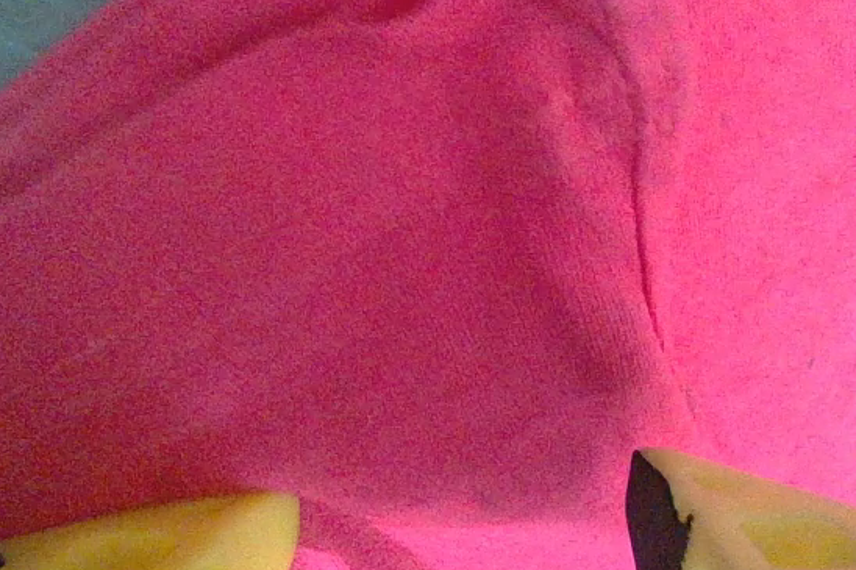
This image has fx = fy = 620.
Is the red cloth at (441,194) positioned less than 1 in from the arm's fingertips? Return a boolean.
false
